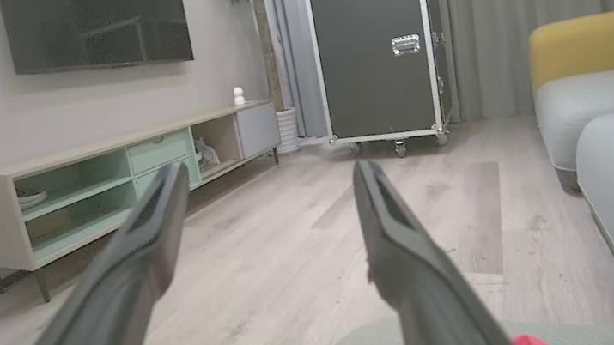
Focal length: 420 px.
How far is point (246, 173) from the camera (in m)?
3.103
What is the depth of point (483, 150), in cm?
250.9
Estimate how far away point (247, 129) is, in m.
2.831
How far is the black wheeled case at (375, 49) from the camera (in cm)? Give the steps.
Physical size ≈ 75.9 cm
Edge pixels: (315, 61), (437, 38)
Apparent size = √((437 - 315)² + (61 - 38)²) = 124 px
Depth = focal length × physical size / apparent size = 420 × 75.9 / 124 = 257.1 cm
